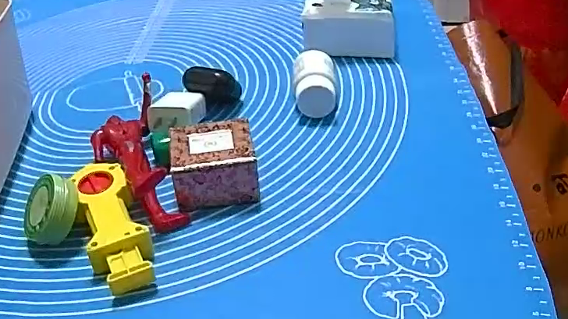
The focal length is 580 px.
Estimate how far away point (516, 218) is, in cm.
36.9
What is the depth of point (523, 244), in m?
0.351
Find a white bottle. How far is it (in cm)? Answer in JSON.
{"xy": [316, 84], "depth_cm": 46.6}
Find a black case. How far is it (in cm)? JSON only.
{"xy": [213, 84], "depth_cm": 49.4}
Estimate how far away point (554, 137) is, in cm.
77.7
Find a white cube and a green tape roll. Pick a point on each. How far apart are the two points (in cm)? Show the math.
White cube: at (174, 108), depth ~ 46.5 cm
Green tape roll: at (51, 209), depth ~ 37.7 cm
Difference across the image ~ 11.0 cm
Depth difference = 46.5 - 37.7 = 8.8 cm
Total distance = sqrt(difference across the image**2 + depth difference**2) = sqrt(11.0**2 + 8.8**2) = 14.1 cm
